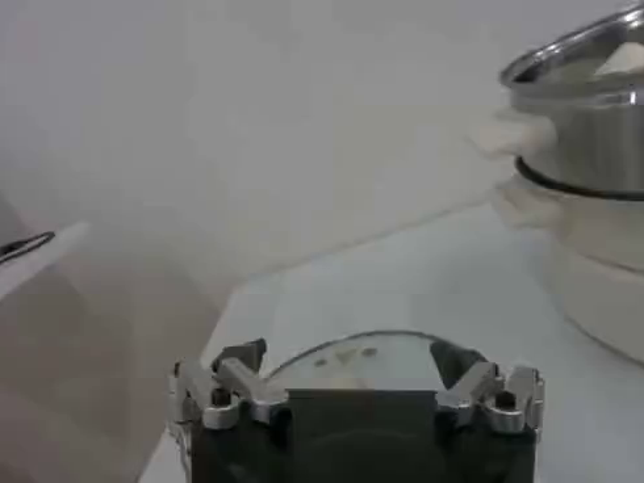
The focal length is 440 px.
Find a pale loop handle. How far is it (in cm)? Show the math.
Pixel: (526, 209)
Edge pixels: (512, 226), (535, 189)
Apparent size = sqrt((535 - 512)^2 + (226 - 189)^2) = 44 px
True size: about 3.4 cm
Distance from the camera = focal length * true size / apparent size = 440 * 3.4 / 44 = 34.0 cm
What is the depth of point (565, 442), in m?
0.297
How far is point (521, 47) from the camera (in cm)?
58.2
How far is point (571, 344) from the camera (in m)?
0.367
